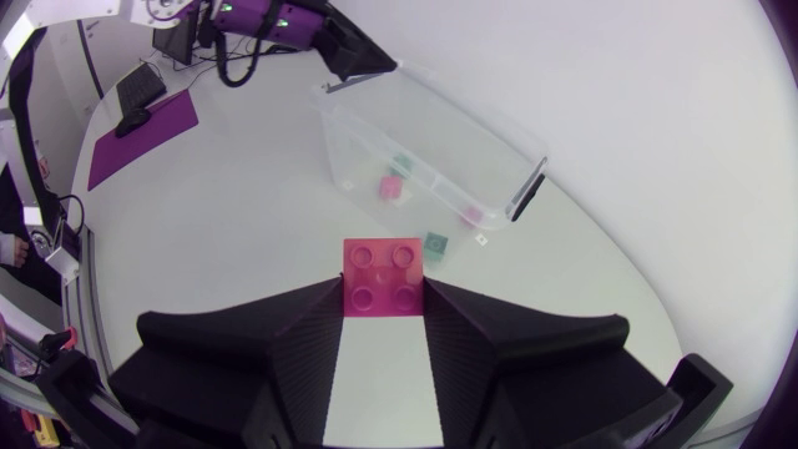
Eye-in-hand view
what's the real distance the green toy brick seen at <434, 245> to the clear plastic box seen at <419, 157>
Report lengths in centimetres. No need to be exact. 18 centimetres
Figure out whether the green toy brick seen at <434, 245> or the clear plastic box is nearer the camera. the green toy brick
